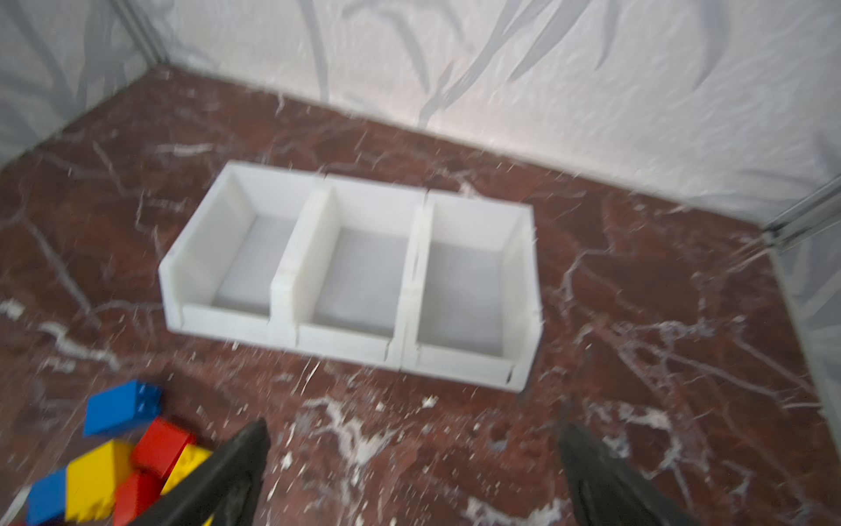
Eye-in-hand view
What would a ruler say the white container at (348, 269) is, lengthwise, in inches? 14.3
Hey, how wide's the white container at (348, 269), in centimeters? 18.5
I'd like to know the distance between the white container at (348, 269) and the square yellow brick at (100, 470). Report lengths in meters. 0.269
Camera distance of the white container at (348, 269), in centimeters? 37.5
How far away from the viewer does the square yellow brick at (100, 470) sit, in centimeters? 24.4
